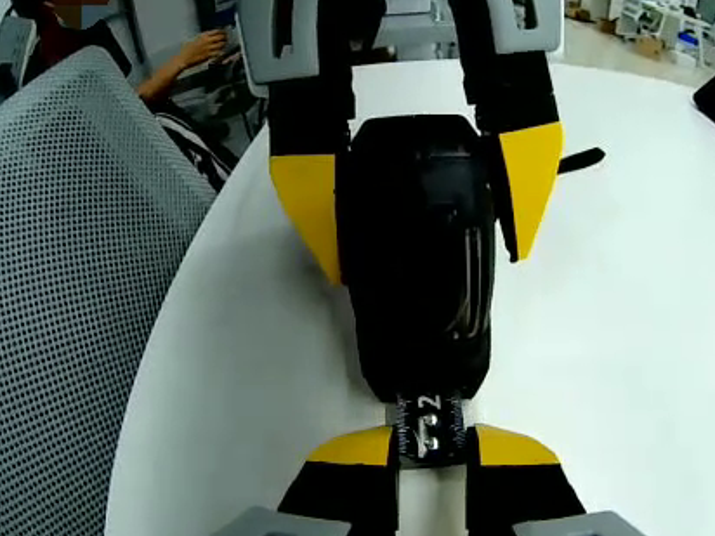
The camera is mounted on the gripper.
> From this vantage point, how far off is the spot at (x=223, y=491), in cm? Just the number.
12.2
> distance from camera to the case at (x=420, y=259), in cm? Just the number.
10.2
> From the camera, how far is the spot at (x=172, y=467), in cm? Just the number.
13.0
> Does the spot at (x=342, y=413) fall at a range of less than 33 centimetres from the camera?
yes
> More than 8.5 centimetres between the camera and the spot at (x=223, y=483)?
yes
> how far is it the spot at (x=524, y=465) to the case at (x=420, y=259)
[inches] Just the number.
2.5
